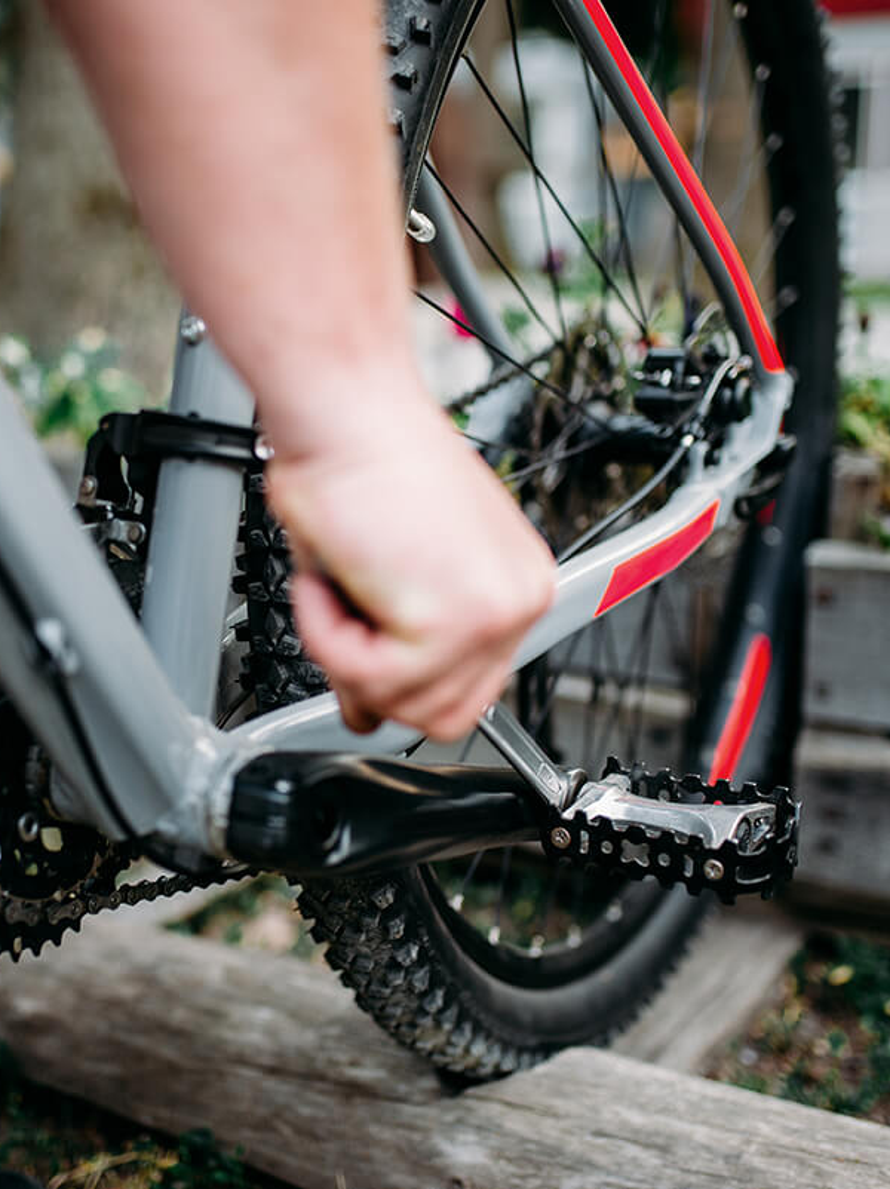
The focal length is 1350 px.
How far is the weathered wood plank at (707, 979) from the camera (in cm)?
144.6
